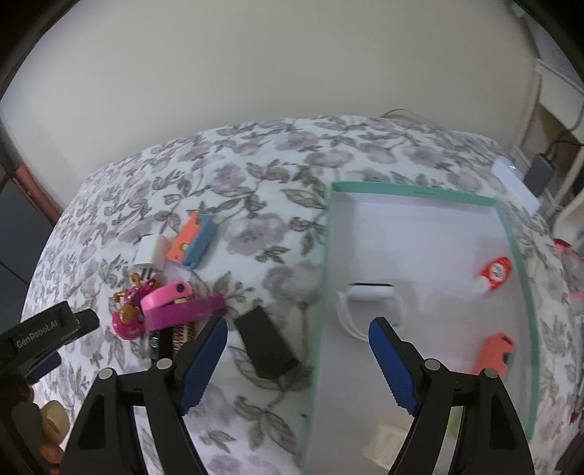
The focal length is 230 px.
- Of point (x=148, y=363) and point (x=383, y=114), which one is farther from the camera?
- point (x=383, y=114)
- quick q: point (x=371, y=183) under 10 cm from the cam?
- nope
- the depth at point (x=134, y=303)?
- 20.5 cm
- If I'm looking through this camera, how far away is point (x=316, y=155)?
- 31.5 cm
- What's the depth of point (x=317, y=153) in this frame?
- 31.8 cm
